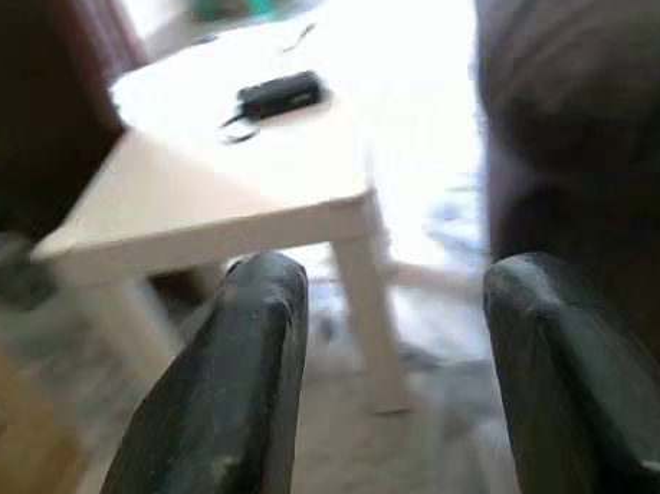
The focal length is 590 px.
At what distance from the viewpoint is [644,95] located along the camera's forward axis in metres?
0.203

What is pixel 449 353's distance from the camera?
84.7 centimetres

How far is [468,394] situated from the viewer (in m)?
0.800

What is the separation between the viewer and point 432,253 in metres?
0.999

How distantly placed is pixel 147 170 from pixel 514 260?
0.706m

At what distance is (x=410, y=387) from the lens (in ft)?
2.717

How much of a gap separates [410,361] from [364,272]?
0.922 feet

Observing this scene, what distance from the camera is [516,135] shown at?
0.239 m

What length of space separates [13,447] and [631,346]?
0.833 meters

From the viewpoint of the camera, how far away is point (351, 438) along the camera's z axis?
0.800m

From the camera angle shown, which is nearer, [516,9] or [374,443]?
[516,9]

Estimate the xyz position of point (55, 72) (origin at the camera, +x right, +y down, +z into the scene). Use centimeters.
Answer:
(-39.6, -25.3, 84.9)

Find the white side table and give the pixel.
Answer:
(216, 200)

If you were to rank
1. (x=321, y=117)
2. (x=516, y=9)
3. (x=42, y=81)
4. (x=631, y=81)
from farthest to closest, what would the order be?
(x=42, y=81)
(x=321, y=117)
(x=516, y=9)
(x=631, y=81)

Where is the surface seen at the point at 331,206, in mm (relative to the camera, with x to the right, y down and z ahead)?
(2, -40, 557)

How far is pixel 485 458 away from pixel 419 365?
0.162m

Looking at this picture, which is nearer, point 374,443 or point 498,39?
point 498,39

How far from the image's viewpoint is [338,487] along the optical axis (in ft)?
2.489
